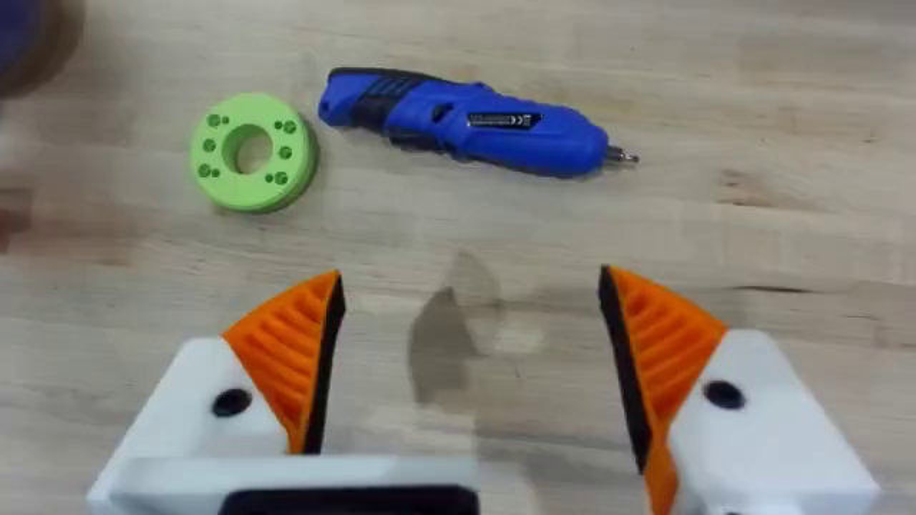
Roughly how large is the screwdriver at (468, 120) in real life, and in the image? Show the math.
Actual size ≈ 21.8 cm
Opposite edges: (324, 94), (625, 150)
Size in pixels = sqrt((625 - 324)^2 + (150 - 94)^2) = 306 px
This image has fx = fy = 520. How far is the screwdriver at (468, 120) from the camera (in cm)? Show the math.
Depth = focal length * actual size / size in pixels = 520 * 21.8 / 306 = 37.0 cm
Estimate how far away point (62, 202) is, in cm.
40.2
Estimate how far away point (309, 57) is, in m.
0.41
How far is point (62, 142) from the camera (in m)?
0.41
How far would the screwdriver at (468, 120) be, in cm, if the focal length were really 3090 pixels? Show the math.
Depth = focal length * actual size / size in pixels = 3090 * 21.8 / 306 = 220.1 cm
